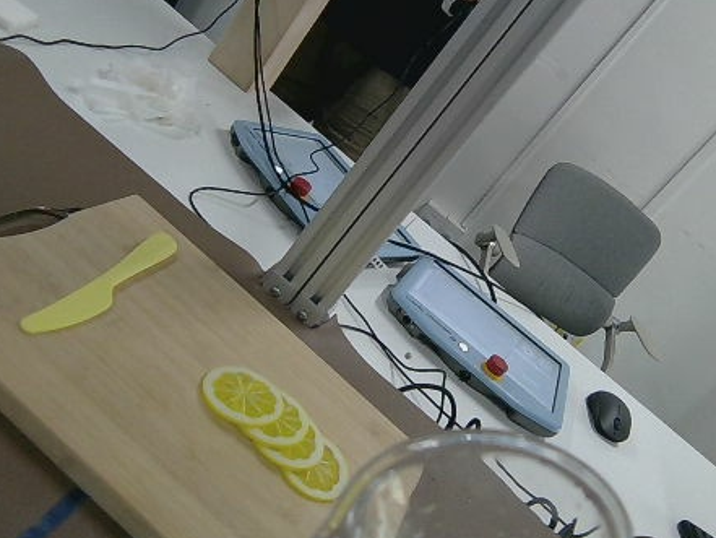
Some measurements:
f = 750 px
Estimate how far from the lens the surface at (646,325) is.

Approx. 101.0 inches

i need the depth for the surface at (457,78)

Approx. 22.9 inches

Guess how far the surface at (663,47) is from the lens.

Approx. 88.7 inches

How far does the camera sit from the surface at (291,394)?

Approx. 23.0 inches

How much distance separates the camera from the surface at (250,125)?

Approx. 45.4 inches

